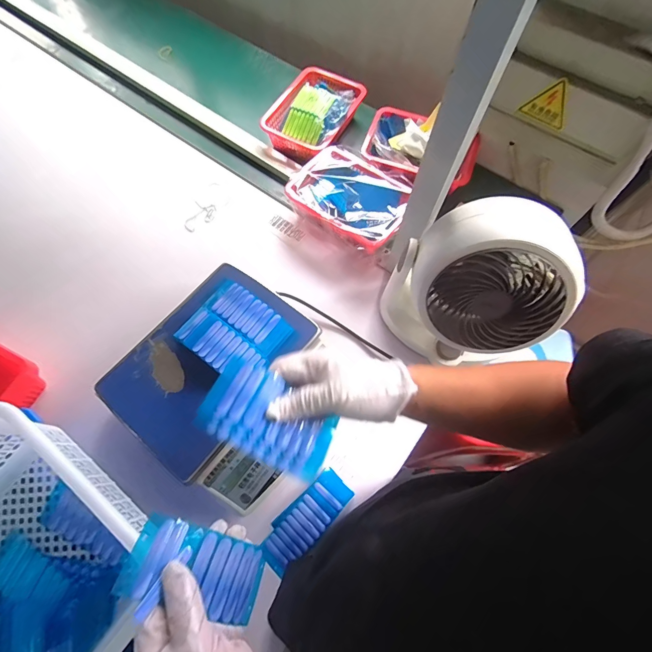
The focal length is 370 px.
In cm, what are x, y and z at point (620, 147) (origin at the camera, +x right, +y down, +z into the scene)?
(47.3, -28.7, 59.8)

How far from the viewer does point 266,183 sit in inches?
31.58

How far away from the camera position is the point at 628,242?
80.7 centimetres

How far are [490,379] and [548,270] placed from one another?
6.90 inches

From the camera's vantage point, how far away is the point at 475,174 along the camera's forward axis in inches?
34.07

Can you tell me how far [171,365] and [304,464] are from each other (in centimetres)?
29.6

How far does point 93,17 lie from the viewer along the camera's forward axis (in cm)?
119.7

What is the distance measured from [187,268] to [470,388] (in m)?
0.580

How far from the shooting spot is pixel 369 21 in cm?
94.1

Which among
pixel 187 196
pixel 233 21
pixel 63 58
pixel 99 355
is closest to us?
pixel 99 355

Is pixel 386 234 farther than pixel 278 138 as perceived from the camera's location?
No

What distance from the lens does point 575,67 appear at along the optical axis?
1.881 feet

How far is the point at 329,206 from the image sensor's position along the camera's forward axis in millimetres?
702

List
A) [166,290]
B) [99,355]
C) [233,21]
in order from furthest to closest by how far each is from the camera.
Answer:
[233,21], [166,290], [99,355]

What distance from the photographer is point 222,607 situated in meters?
0.283

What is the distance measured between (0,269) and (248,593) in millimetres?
734

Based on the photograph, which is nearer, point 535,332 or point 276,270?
point 535,332

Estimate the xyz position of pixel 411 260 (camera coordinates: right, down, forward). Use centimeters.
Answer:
(12.2, -9.3, 52.6)

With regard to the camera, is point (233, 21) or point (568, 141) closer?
point (568, 141)

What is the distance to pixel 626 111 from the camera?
1.824 ft

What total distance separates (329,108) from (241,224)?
0.299 m

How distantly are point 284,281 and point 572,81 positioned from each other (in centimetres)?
55.3

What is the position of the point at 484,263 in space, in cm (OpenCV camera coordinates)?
(18.7, -7.5, 44.0)
